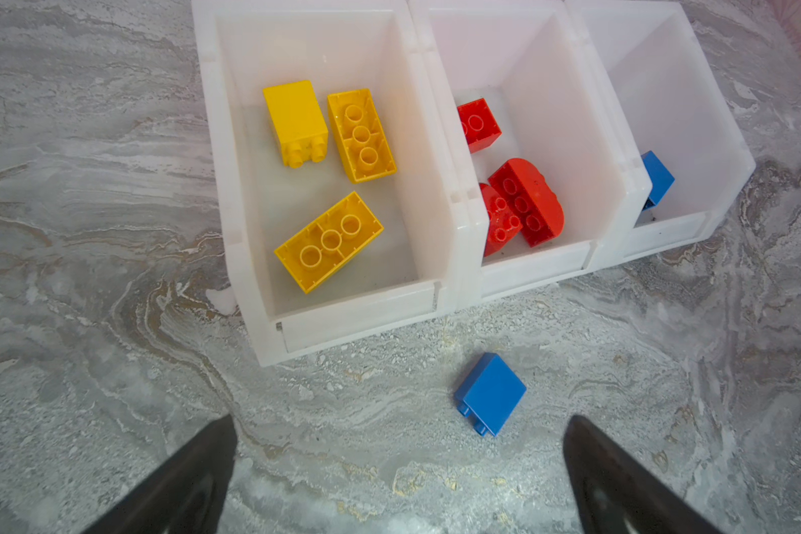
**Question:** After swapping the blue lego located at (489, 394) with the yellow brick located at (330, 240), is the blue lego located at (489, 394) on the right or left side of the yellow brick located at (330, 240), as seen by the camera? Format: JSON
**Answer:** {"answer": "left"}

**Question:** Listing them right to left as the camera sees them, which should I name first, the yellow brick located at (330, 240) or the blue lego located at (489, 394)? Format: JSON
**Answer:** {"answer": "the blue lego"}

